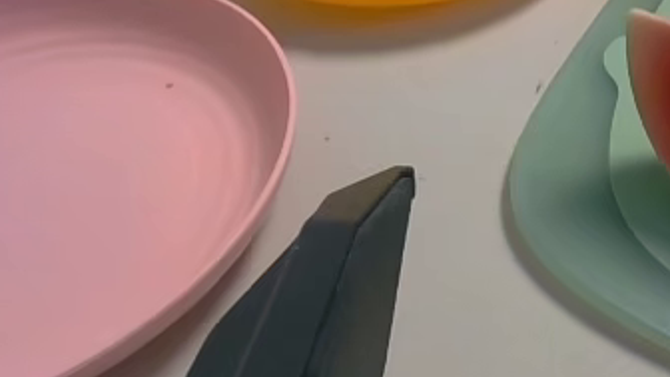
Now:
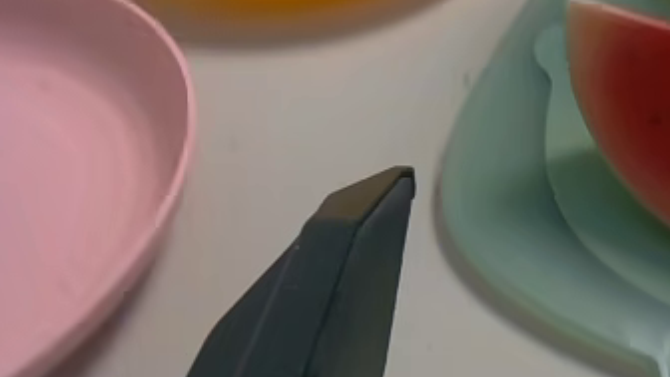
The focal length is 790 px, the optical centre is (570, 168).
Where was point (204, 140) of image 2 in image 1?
[302, 136]
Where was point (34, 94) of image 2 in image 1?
[160, 91]
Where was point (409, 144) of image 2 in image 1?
[485, 146]
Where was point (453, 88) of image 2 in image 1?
[527, 94]
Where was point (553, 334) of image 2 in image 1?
[607, 323]
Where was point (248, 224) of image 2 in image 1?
hidden
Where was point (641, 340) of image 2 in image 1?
out of view
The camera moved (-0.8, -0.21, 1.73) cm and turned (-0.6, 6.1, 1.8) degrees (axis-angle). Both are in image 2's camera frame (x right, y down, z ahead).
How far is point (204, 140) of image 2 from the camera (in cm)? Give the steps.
Same point in image 1: (302, 136)
Lens distortion: small
Corrected for the turn = (302, 136) rotated by (0.6, -6.1, -1.8) degrees = (203, 136)
Disparity in y = 136 - 140 = -4 px, too small to triangulate
Depth ≈ 26.1 cm
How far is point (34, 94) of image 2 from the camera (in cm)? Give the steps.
Same point in image 1: (160, 91)
Lens distortion: small
Corrected for the turn = (160, 91) rotated by (0.6, -6.1, -1.8) degrees = (43, 93)
Disparity in x = 43 - 34 = 9 px, too small to triangulate
Depth ≈ 26.2 cm
